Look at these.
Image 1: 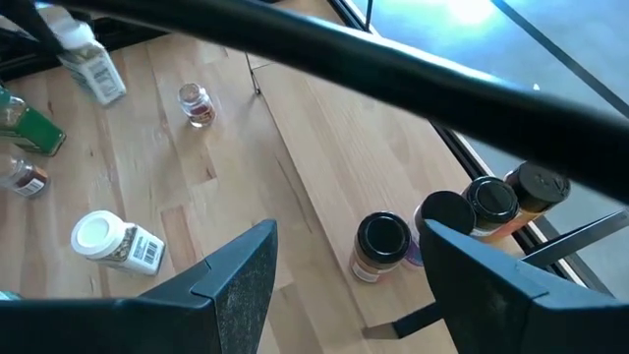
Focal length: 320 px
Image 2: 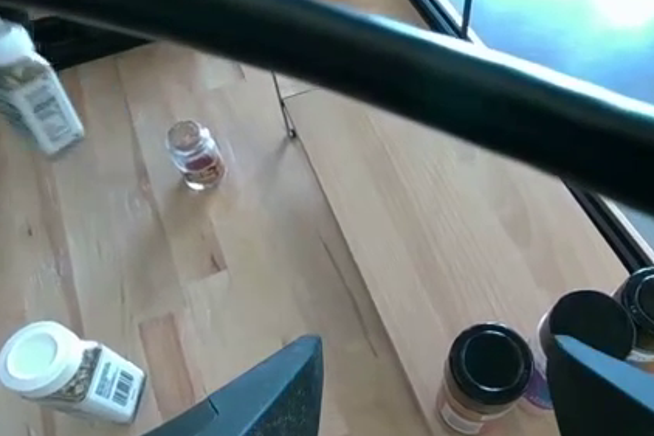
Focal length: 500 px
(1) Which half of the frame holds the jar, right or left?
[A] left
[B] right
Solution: [A] left
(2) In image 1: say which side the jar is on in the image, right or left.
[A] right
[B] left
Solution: [B] left
